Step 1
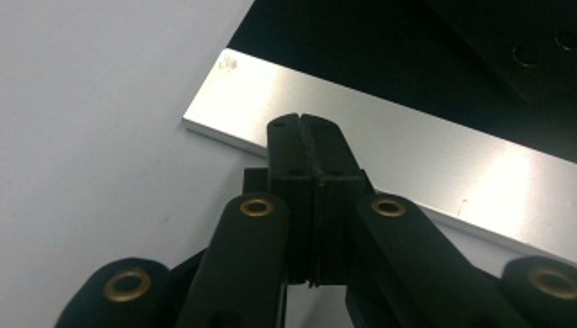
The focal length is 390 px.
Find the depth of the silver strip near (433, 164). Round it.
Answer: 4 inches
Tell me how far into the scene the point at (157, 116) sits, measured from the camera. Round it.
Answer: 5 inches
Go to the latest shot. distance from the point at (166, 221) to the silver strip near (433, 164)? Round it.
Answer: 3 inches
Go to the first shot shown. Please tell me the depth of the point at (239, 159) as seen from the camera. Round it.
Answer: 5 inches
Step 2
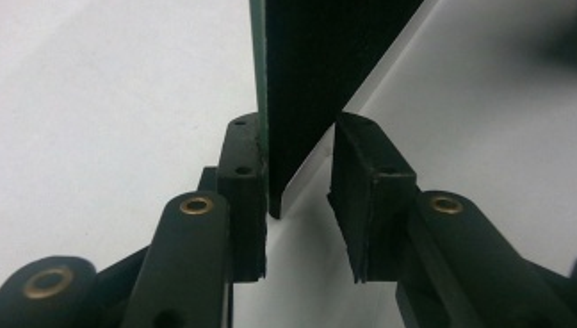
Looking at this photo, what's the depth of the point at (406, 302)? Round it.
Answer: 3 inches
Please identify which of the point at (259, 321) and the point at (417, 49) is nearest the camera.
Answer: the point at (259, 321)
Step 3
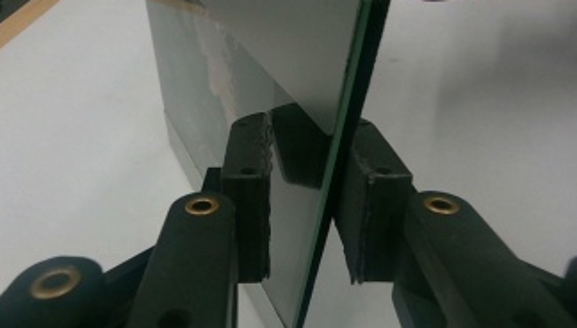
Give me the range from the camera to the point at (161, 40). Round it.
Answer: 8 inches
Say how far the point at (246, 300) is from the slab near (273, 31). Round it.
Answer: 5 inches
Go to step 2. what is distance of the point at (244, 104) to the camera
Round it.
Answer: 6 inches
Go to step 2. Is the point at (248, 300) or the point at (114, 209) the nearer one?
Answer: the point at (248, 300)
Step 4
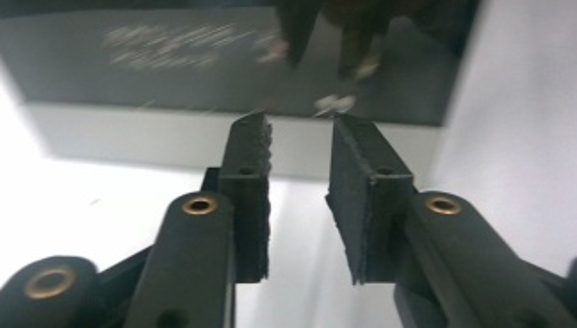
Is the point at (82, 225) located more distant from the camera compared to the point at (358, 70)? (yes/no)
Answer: yes
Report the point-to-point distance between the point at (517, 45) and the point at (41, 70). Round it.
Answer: 8 inches
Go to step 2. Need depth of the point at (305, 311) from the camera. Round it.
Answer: 4 inches
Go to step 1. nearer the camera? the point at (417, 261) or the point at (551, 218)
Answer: the point at (417, 261)
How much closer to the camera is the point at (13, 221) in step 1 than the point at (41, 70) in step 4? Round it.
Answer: 1 inch
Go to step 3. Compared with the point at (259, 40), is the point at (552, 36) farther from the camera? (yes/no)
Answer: yes
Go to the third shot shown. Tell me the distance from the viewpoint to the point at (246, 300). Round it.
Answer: 7 inches
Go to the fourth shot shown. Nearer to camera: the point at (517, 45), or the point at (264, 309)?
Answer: the point at (264, 309)
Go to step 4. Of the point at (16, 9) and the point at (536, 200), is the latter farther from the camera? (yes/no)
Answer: yes
